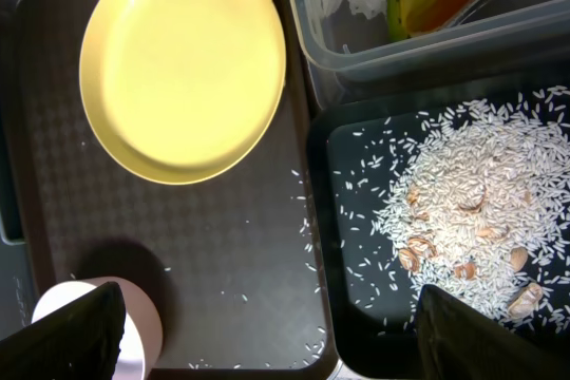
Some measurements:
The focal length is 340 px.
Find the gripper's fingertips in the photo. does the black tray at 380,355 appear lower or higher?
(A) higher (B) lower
B
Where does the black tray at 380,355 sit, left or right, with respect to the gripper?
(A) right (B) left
A
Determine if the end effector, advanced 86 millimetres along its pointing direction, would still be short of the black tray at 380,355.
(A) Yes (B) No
A
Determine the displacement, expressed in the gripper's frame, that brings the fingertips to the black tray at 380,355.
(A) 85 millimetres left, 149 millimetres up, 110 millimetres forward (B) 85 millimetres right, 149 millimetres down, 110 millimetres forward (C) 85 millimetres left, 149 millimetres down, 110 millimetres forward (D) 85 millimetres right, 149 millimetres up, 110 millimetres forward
B
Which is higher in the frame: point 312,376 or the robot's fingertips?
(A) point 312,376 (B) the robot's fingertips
B
